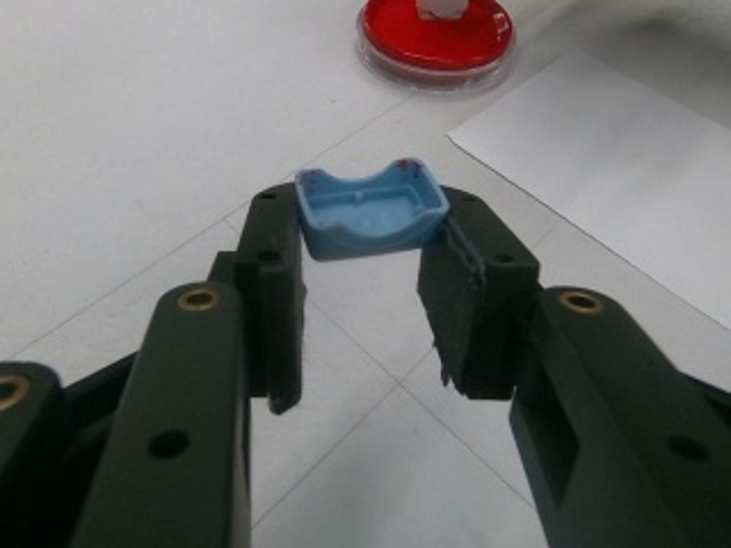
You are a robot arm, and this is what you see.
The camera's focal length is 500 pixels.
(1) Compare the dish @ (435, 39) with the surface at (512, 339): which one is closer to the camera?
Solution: That would be the surface at (512, 339).
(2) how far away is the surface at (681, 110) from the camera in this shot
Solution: About 0.249 m from the camera.
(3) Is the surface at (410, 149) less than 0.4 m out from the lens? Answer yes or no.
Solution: Yes
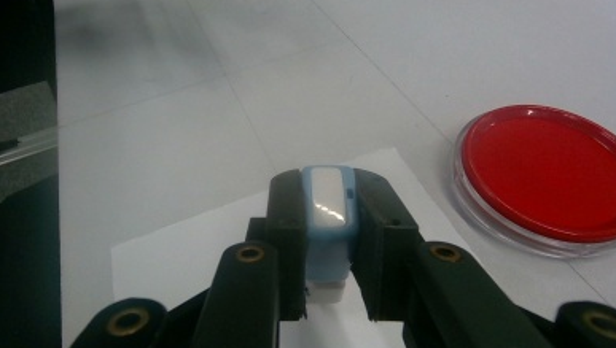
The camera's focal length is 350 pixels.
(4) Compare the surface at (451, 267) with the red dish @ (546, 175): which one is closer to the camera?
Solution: That would be the surface at (451, 267).
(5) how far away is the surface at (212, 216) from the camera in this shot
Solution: About 0.164 m from the camera.
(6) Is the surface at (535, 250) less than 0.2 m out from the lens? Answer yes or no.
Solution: Yes
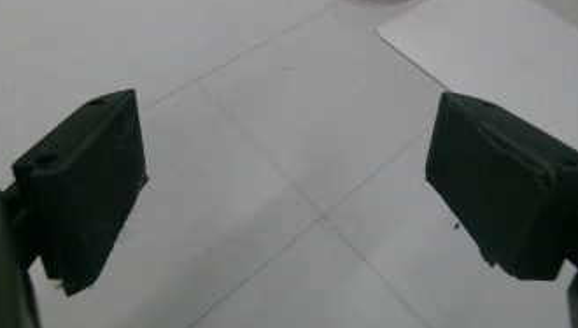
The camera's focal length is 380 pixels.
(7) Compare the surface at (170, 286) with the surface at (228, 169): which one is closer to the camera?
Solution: That would be the surface at (170, 286).
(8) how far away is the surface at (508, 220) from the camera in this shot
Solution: About 0.079 m from the camera.
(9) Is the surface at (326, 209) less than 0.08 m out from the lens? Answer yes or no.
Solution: No
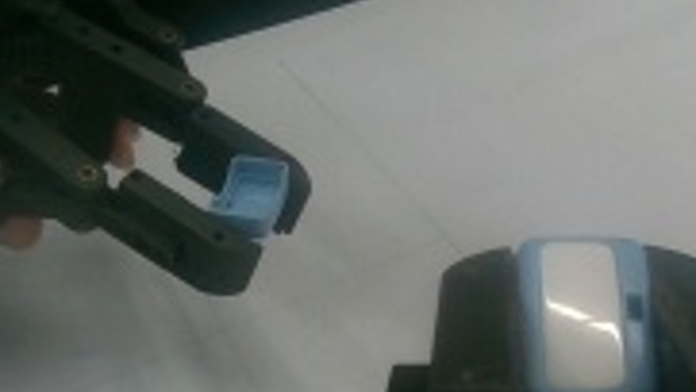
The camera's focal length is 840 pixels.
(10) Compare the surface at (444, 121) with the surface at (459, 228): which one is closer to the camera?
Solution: That would be the surface at (459, 228).
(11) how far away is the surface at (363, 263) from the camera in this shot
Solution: About 0.332 m from the camera.
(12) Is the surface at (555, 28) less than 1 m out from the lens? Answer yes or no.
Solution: Yes
